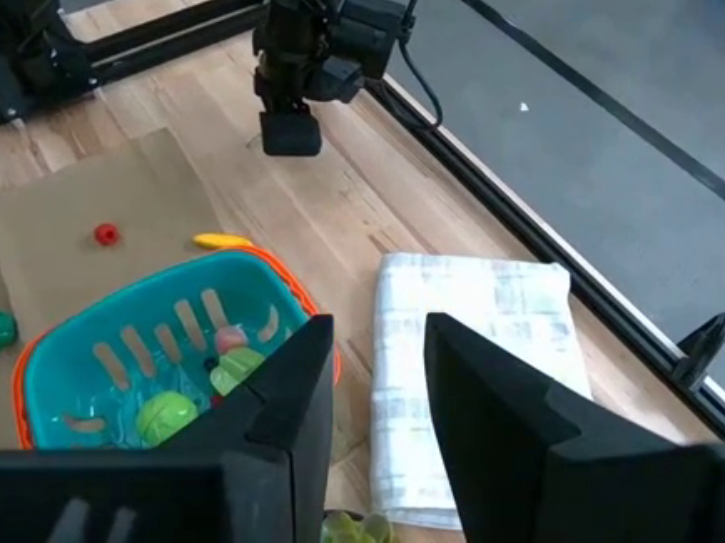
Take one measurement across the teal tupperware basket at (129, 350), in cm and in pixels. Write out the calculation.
Physical size ≈ 24.2 cm
Opposite edges: (19, 431), (291, 277)
Apparent size = √((291 − 19)² + (431 − 277)²) = 313 px
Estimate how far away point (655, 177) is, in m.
1.91
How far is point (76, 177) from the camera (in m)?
0.66
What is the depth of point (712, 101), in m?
2.16
